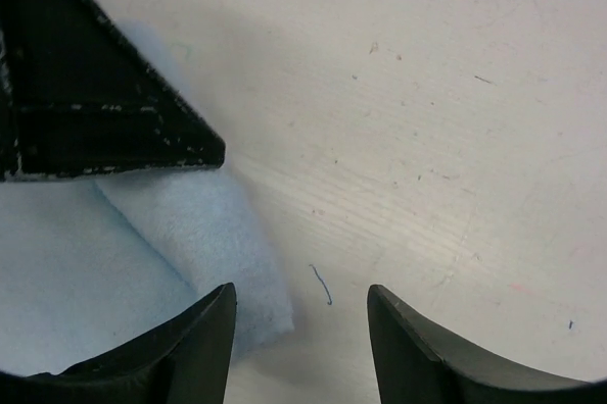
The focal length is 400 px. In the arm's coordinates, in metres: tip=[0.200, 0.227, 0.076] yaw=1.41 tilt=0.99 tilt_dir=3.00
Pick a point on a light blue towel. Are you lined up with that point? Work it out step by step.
Light blue towel: pixel (82, 264)
Where the gripper would land if it went straight down: (305, 293)
Offset right in the picture ≈ -0.119 m
Offset up in the picture ≈ 0.014 m
Picture right, in the arm's axes = (cos(yaw), sin(yaw)) = (cos(1.41), sin(1.41)) = (0.160, 0.987)
Picture up, in the arm's axes = (-sin(yaw), cos(yaw)) = (-0.987, 0.160)
Move = offset right × picture right + offset up × picture up = -0.119 × (0.160, 0.987) + 0.014 × (-0.987, 0.160) = (-0.033, -0.115) m
Goal = tip + move = (0.200, 0.227) + (-0.033, -0.115) = (0.167, 0.112) m
Length of the move = √((-0.033)² + (-0.115)²) = 0.120 m
Lined up (within 0.02 m)? 0.120 ≥ 0.02, so no
